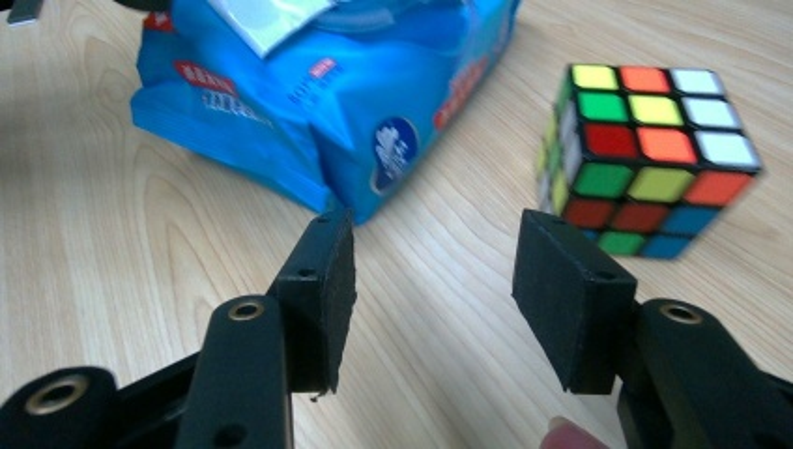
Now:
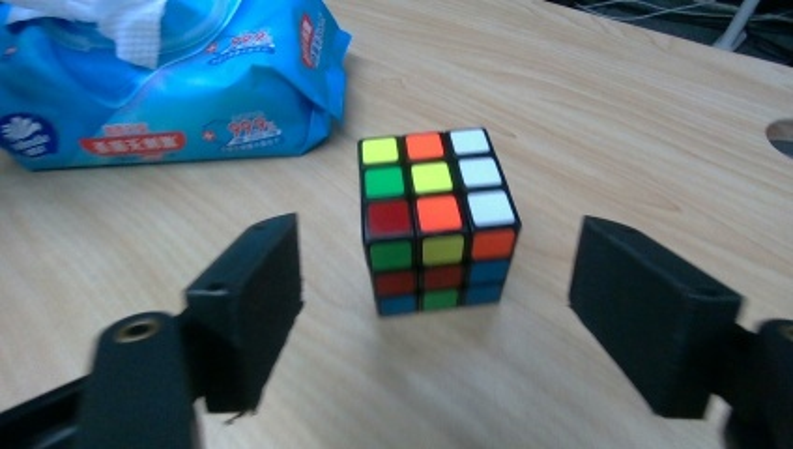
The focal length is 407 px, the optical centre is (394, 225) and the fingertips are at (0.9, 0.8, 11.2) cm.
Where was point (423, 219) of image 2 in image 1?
[647, 148]
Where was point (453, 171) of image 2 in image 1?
[680, 107]
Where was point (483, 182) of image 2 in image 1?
[716, 123]
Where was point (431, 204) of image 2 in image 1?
[657, 135]
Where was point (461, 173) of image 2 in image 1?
[689, 110]
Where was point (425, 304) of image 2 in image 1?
[603, 245]
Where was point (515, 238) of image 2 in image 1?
[742, 185]
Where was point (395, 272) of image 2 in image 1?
[595, 199]
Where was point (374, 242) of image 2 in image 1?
[591, 161]
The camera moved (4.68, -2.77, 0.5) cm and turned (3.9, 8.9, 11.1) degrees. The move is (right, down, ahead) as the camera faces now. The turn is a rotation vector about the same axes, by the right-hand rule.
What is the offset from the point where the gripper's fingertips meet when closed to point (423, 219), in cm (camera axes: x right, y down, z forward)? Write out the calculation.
Same point in image 1: (647, 148)
Lens distortion: small
With the camera's turn undone = (647, 148) rotated by (-3.9, -8.9, -11.1) degrees = (549, 144)
Disparity in x = 549 - 423 = 126 px
Pixels from centre = 549 - 394 = 155 px
Depth = (focal length · move right - pixels from centre · move ahead) / disparity = (407 · 4.68 - 155 · 0.5) / 126 = (1904.76 - 77.5) / 126 = 1827.26 / 126 = 14.5 cm
Right of the camera = (x - centre x) · depth / focal length = (423 - 394) · 14.5 / 407 = 1.0 cm
Down from the camera = (y - centre y) · depth / focal length = (219 - 225) · 14.5 / 407 = -0.2 cm
From the fingertips = (right, down, depth) - fingertips = (1.0, -0.2, 14.5) - (0.9, 0.8, 11.2) = (0.1, -1.0, 3.3) cm
Between the fingers? no
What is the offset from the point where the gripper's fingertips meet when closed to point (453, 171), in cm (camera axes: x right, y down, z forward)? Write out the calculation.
Same point in image 1: (680, 107)
Lens distortion: small
With the camera's turn undone = (680, 107) rotated by (-3.9, -8.9, -11.1) degrees = (568, 103)
Disparity in x = 568 - 453 = 115 px
Pixels from centre = 568 - 394 = 174 px
Depth = (focal length · move right - pixels from centre · move ahead) / disparity = (407 · 4.68 - 174 · 0.5) / 115 = (1904.76 - 87) / 115 = 1817.76 / 115 = 15.8 cm
Right of the camera = (x - centre x) · depth / focal length = (453 - 394) · 15.8 / 407 = 2.3 cm
Down from the camera = (y - centre y) · depth / focal length = (171 - 225) · 15.8 / 407 = -2.1 cm
From the fingertips = (right, down, depth) - fingertips = (2.3, -2.1, 15.8) - (0.9, 0.8, 11.2) = (1.4, -2.9, 4.6) cm
Between the fingers? no
